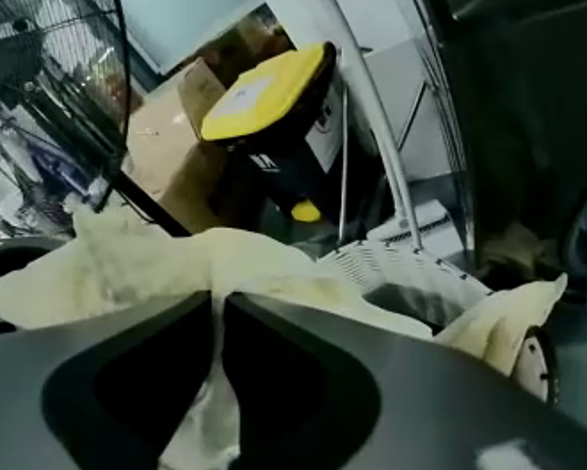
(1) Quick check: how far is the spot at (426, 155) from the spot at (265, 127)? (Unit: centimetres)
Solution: The direct distance between the spot at (426, 155) and the spot at (265, 127) works out to 53.0 cm.
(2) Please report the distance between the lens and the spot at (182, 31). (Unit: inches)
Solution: Looking through the camera, the spot at (182, 31) is about 40.4 in away.
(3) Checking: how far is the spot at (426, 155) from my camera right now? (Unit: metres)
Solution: The depth of the spot at (426, 155) is 0.827 m.
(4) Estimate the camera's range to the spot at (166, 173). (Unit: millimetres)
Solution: The spot at (166, 173) has a depth from the camera of 859 mm.
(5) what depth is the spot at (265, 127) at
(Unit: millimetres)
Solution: The z-distance from the camera to the spot at (265, 127) is 627 mm.
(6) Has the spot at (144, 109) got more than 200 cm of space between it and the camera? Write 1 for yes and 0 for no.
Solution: 0
